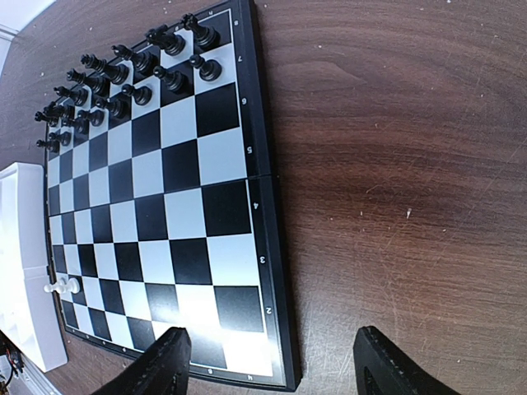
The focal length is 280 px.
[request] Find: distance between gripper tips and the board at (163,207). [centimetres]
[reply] 12.8 cm.
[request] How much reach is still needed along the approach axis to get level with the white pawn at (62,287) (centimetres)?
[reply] 11.2 cm.
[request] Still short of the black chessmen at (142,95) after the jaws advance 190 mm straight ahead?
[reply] Nope.
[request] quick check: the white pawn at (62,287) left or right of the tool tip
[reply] Left.
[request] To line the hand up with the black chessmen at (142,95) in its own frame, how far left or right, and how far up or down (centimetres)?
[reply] 9.8 cm to the left and 8.1 cm up.
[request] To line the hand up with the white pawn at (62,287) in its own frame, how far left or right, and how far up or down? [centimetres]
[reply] 22.3 cm to the left and 9.8 cm down.
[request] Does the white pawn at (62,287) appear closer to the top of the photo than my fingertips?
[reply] Yep.
